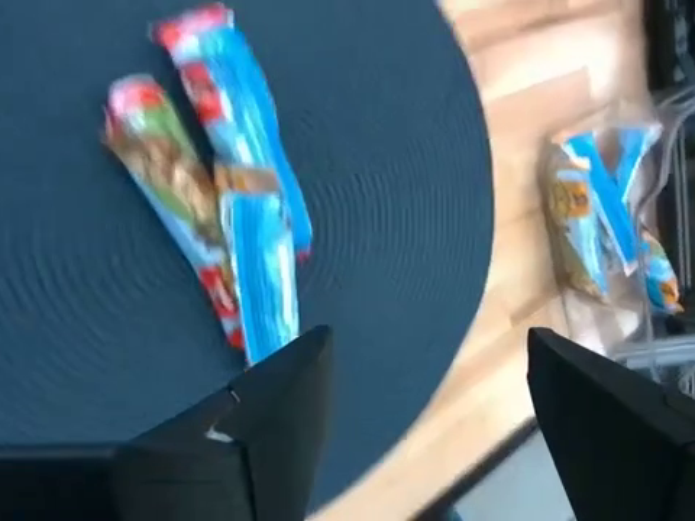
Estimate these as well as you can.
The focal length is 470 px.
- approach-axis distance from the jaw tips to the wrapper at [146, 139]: 111 mm.
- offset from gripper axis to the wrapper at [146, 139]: Left: 115 mm / up: 38 mm.
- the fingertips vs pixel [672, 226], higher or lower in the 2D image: Lower.
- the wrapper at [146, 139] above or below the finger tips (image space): Above.
